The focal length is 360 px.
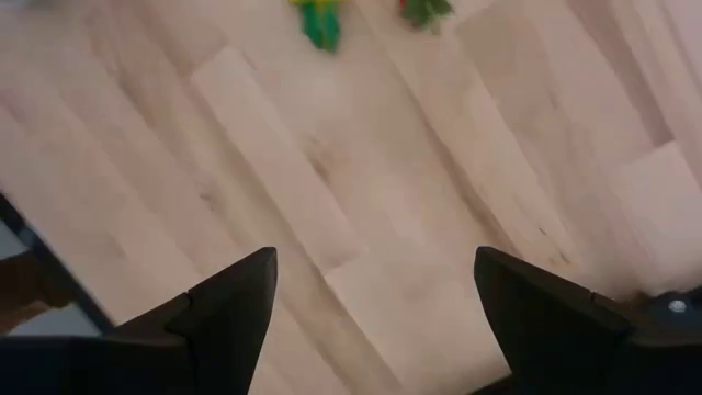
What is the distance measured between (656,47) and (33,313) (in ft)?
1.81

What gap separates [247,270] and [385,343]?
25.2 centimetres

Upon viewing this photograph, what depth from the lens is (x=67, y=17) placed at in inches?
10.56

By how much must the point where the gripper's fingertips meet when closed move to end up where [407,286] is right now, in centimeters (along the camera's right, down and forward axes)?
(3.8, 5.3, 18.4)

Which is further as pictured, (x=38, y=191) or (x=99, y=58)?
(x=38, y=191)

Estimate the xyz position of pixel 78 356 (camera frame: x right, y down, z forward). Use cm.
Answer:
(-2.7, 1.6, 3.6)

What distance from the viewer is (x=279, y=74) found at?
0.27 metres

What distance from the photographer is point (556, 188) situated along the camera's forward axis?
0.874ft

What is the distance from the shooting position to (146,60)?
27.0 centimetres

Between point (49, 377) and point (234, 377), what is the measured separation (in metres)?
0.04

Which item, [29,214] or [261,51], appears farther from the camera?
[29,214]

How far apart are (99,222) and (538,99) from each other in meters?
0.36

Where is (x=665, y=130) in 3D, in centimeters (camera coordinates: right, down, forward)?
(22.6, -5.0, 25.2)

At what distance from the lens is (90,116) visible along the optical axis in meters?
0.28

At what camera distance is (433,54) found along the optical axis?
25.4cm

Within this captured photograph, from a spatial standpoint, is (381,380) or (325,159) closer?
(325,159)

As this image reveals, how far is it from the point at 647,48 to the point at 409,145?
173 millimetres

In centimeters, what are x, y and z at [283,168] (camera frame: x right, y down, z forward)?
(-5.1, -2.5, 28.0)

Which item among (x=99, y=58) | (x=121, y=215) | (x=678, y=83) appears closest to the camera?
(x=678, y=83)

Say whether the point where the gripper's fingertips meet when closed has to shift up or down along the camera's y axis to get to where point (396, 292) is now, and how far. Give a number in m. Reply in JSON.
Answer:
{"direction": "down", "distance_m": 0.057}

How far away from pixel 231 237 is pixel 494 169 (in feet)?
0.71

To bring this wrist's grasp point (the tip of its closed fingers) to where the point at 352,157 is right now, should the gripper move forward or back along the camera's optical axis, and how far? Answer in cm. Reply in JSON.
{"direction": "forward", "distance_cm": 16.5}

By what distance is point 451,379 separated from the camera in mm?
308

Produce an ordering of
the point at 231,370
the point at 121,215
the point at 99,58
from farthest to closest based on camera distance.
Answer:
the point at 121,215 → the point at 99,58 → the point at 231,370

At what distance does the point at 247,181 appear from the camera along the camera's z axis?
0.28m

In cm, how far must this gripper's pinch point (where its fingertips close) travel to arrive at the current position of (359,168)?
17.2

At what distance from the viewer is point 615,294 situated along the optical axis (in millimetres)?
280
